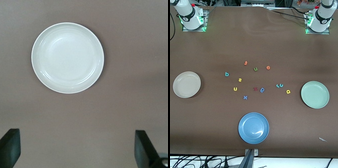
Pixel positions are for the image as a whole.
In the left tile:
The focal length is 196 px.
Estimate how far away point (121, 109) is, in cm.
59.4
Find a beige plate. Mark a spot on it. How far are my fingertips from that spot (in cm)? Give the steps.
Where the fingertips would meet: pixel (79, 134), depth: about 16.4 cm
Beige plate: pixel (68, 57), depth: about 55.4 cm
Ahead = object depth - fingertip depth = 55.4 - 16.4 = 39.0 cm
Right of the fingertips: about -5.6 cm
Down from the fingertips: about -7.6 cm
Straight-line distance = sqrt(ahead^2 + right^2 + down^2) = sqrt(39.0^2 + (-5.6)^2 + (-7.6)^2) = 40.1 cm
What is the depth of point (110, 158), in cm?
63.2
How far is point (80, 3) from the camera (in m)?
0.526
